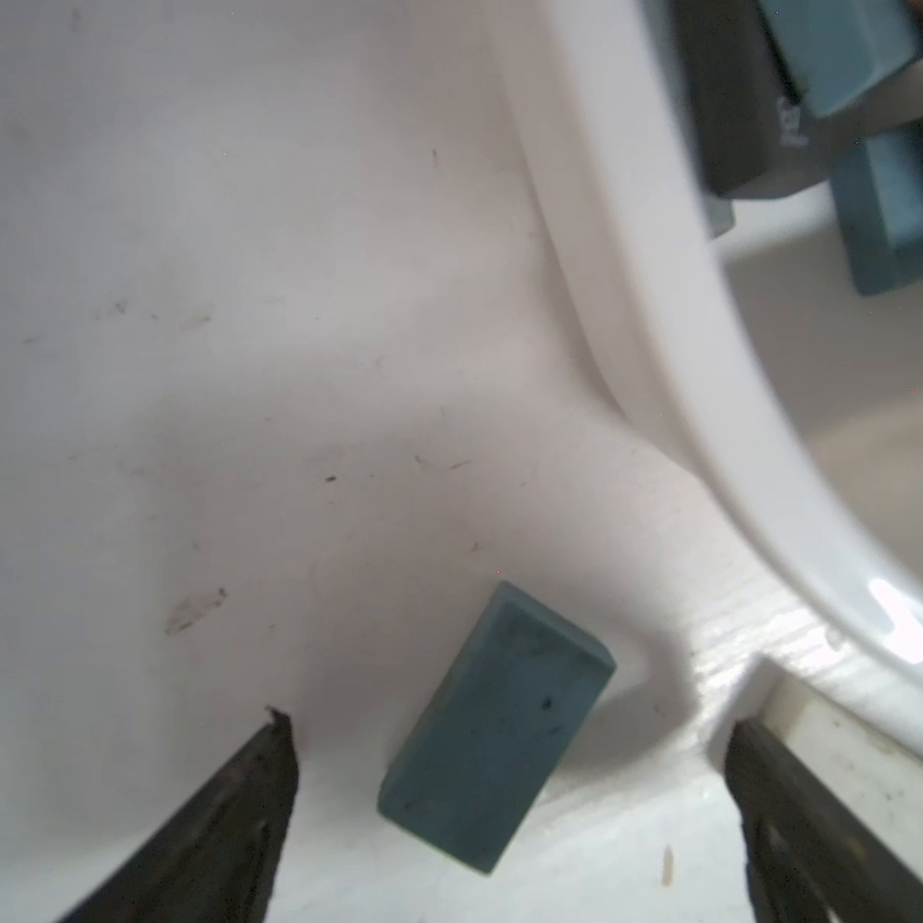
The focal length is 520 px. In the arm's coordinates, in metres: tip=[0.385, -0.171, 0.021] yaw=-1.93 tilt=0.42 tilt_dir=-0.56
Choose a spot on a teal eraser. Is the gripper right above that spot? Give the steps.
Teal eraser: pixel (494, 728)
Spot straight below the gripper: (505, 744)
Offset right in the image ≈ -0.002 m
Offset up in the image ≈ 0.003 m
Image right, in the arm's axes = (cos(yaw), sin(yaw)) = (cos(-1.93), sin(-1.93)) = (-0.352, -0.936)
Image up, in the arm's axes = (-sin(yaw), cos(yaw)) = (0.936, -0.352)
Move = offset right * image right + offset up * image up = -0.002 * (-0.352, -0.936) + 0.003 * (0.936, -0.352) = (0.004, 0.001) m
Target = tip + move = (0.385, -0.171) + (0.004, 0.001) = (0.389, -0.170) m
Distance to move = sqrt(0.004^2 + 0.001^2) = 0.004 m
Lined up (within 0.02 m)? 0.004 < 0.02, so yes
